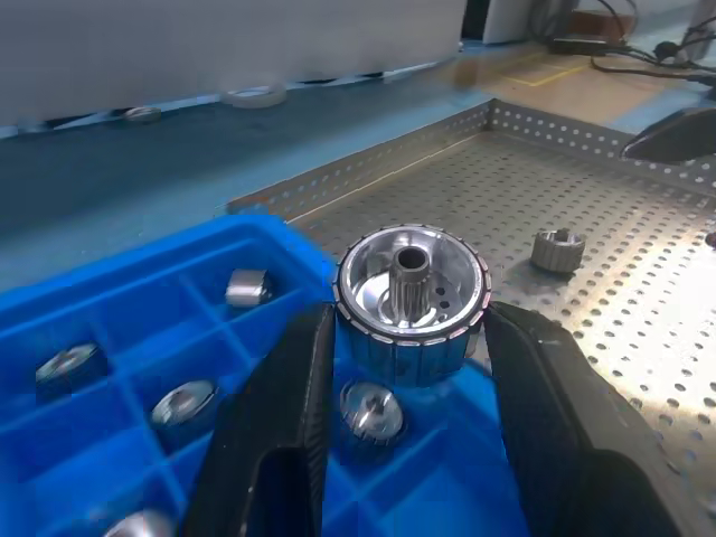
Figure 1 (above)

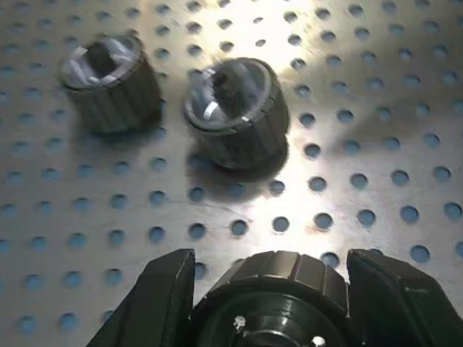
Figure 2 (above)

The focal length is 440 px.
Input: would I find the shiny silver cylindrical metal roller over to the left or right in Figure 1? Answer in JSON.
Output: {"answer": "right"}
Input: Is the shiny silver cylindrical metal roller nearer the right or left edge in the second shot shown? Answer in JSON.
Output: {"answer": "left"}
